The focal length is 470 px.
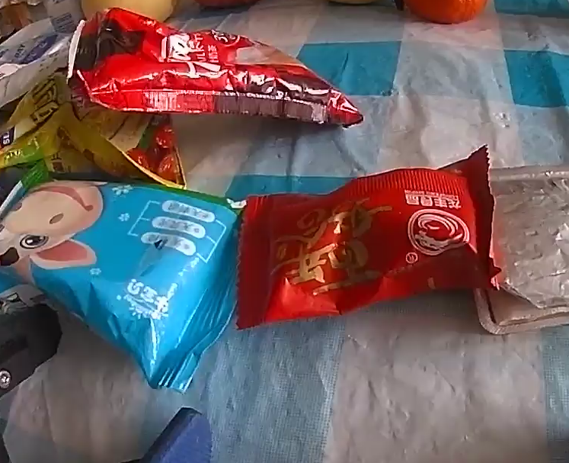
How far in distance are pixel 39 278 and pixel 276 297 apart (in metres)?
0.071

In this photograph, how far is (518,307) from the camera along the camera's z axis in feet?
0.393

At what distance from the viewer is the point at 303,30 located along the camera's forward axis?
10.50 inches

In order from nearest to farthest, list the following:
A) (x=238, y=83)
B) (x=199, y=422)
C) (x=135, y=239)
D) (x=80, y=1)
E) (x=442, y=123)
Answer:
(x=199, y=422) < (x=135, y=239) < (x=238, y=83) < (x=442, y=123) < (x=80, y=1)

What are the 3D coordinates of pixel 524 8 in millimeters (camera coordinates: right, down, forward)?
(149, -156, 257)

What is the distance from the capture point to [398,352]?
125 millimetres

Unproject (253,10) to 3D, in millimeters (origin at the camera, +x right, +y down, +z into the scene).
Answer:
(-29, -154, 302)

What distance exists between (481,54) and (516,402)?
187 mm

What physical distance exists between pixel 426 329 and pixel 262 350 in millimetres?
49

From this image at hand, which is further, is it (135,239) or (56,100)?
(56,100)

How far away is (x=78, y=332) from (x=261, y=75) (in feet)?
0.371

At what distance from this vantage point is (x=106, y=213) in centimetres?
14.0

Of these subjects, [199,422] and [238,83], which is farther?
[238,83]

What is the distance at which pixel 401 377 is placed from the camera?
4.73 inches

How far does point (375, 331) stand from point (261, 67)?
107mm

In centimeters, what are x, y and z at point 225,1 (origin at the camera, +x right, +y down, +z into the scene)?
(-4.9, -15.8, 29.5)

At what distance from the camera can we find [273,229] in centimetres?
13.3

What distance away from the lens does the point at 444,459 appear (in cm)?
10.2

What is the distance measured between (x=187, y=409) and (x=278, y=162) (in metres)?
0.108

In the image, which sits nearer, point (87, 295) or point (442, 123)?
point (87, 295)

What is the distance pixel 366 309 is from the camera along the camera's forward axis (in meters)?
0.136

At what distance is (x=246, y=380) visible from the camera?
0.428ft

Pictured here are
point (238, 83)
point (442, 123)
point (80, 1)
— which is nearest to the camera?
point (238, 83)
